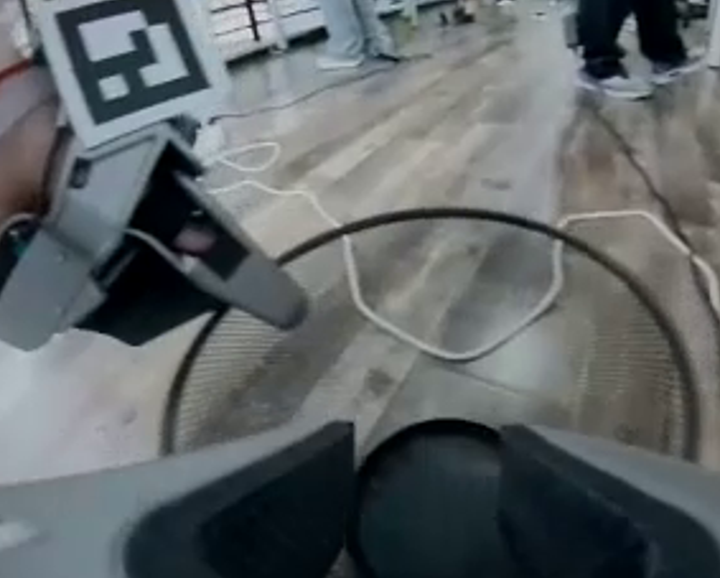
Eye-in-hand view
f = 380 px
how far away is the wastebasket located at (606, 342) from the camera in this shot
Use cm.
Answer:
Close to 43.6cm.
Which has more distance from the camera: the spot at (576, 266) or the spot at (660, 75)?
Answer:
That's the spot at (660, 75).
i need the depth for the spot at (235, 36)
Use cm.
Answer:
Approximately 263.8cm.
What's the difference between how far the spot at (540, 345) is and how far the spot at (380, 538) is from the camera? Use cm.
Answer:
It's 11.3cm deeper.
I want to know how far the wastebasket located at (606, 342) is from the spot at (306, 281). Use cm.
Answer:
approx 46.5cm
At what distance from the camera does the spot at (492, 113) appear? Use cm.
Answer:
I'd estimate 105.9cm.
